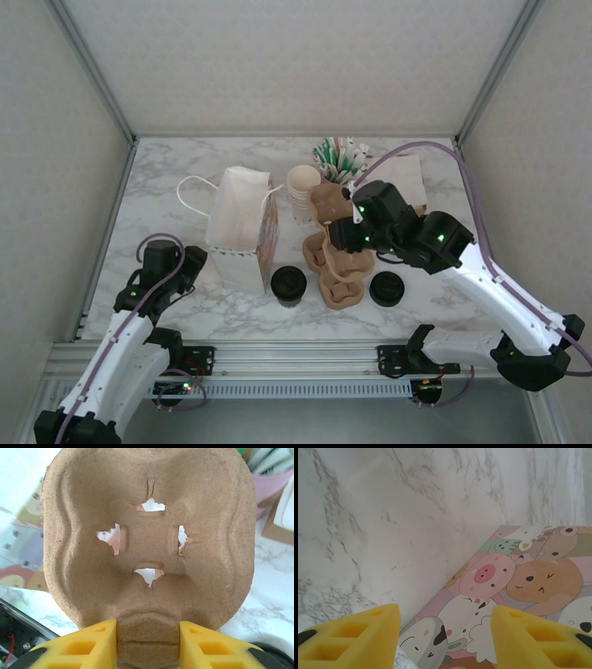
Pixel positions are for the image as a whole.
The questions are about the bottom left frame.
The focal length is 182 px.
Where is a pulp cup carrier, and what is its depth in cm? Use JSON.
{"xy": [147, 531], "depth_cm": 12.8}
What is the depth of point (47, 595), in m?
0.46
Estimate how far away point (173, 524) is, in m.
0.13
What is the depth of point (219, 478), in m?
0.09
